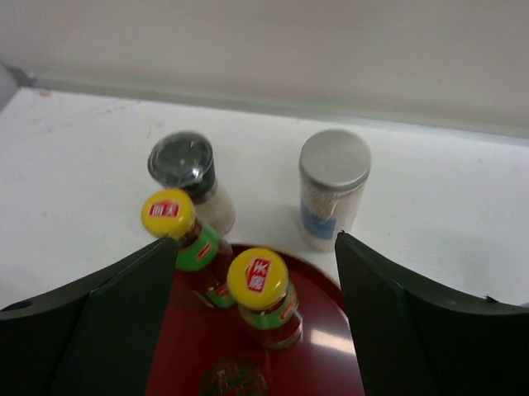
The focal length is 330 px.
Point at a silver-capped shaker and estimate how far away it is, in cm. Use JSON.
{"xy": [332, 186], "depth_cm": 25.5}
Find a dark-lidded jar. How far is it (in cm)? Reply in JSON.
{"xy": [185, 169], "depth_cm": 29.6}
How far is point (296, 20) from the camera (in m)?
0.379
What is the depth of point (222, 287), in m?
0.290
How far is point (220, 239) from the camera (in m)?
0.265
